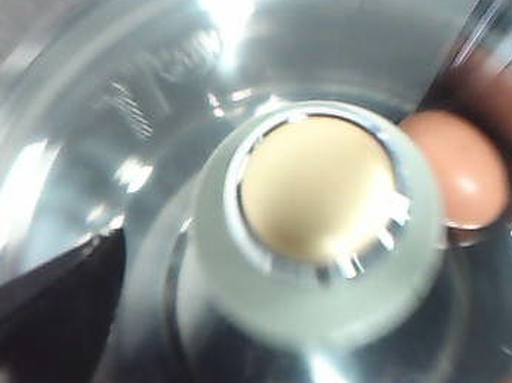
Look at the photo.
the knob grip opening (cm) = 4.0
